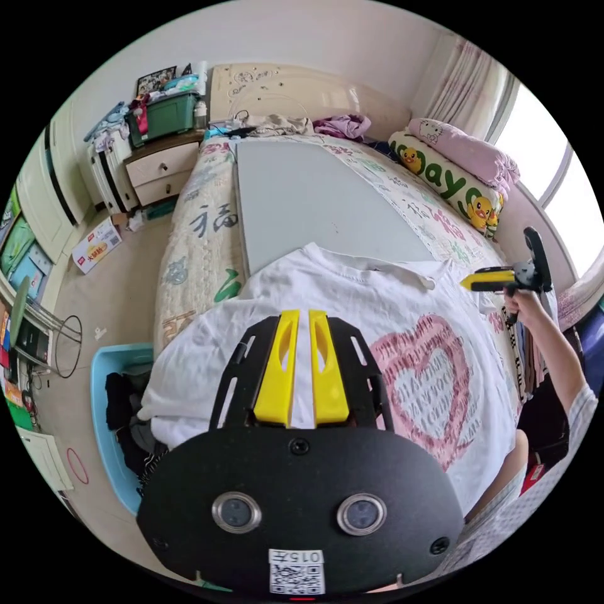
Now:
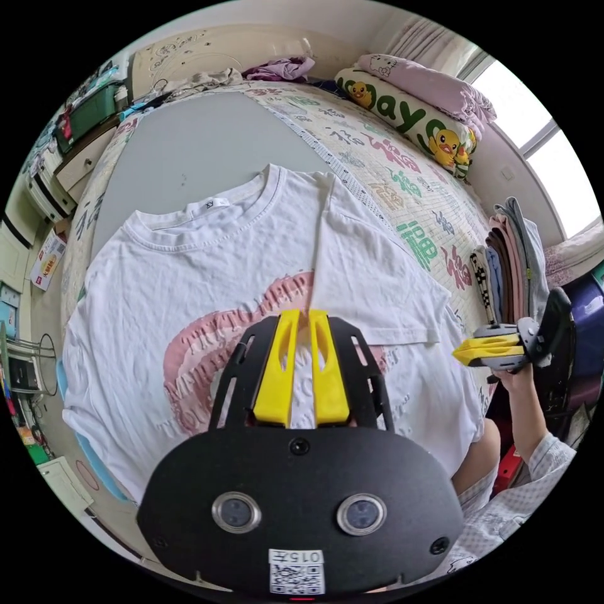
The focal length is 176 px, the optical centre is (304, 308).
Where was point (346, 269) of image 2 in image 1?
[447, 315]
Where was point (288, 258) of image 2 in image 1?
[422, 304]
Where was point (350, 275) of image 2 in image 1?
[449, 319]
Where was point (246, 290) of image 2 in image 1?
[407, 321]
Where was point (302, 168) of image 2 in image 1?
[408, 240]
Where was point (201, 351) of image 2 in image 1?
[387, 357]
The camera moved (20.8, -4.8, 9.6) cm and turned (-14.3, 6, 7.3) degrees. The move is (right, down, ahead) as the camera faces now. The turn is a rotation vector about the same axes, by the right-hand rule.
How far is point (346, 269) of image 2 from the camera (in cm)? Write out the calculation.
Match in image 1: (447, 315)
Lens distortion: too large to triangulate
Depth by eye: about 22.0 cm
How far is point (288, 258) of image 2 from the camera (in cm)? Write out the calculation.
Match in image 1: (422, 304)
Lens distortion: too large to triangulate
Depth by eye: about 20.7 cm
